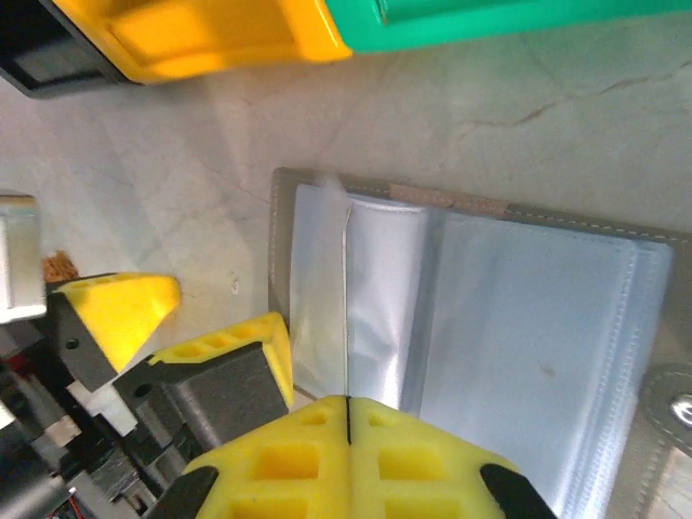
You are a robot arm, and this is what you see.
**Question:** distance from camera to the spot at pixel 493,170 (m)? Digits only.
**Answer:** 0.139

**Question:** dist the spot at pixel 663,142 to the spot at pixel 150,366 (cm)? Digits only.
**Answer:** 16.9

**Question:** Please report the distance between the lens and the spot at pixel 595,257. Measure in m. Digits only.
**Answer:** 0.119

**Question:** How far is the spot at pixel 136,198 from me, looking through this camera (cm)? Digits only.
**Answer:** 26.6

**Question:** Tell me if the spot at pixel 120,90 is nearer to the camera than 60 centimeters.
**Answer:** yes

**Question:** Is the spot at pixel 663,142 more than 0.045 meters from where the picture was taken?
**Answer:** yes

